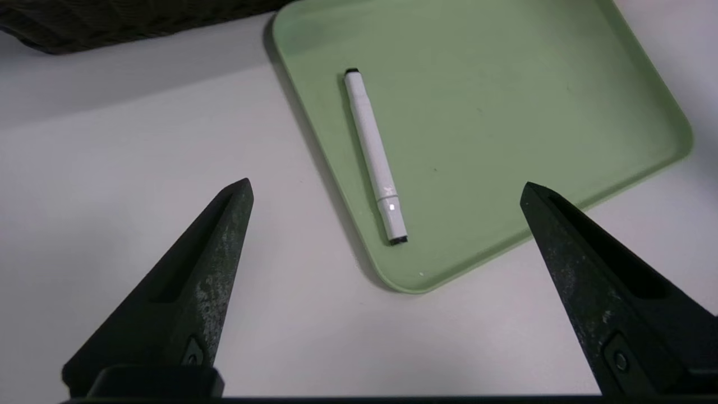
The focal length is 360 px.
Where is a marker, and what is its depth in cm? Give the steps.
Location: (372, 147)
Opposite edges: (351, 68), (399, 243)
Size in pixels = √((399 − 351)² + (243 − 68)²) = 181 px
Physical size ≈ 15.2 cm
Distance from the camera = focal length × physical size / size in pixels = 360 × 15.2 / 181 = 30.2 cm
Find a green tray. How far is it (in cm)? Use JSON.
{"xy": [519, 94], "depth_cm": 35.6}
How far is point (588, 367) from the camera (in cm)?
29.5
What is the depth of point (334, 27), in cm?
33.0
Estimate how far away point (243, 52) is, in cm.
30.7
